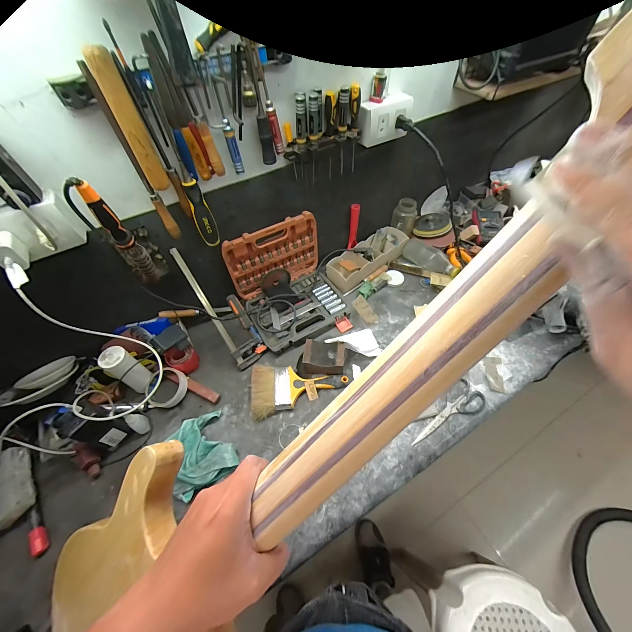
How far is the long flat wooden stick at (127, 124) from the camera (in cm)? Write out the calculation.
Opposite edges: (90, 44), (168, 189)
Real size ≈ 23.5 cm
Apparent size = sqrt((168 - 90)^2 + (189 - 44)^2) = 165 px
Focal length ≈ 270 px
Depth = focal length * real size / apparent size = 270 * 23.5 / 165 = 38.5 cm
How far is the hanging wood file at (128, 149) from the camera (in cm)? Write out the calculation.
Opposite edges: (77, 61), (177, 238)
Real size ≈ 32.8 cm
Apparent size = sqrt((177 - 77)^2 + (238 - 61)^2) = 203 px
Depth = focal length * real size / apparent size = 270 * 32.8 / 203 = 43.6 cm
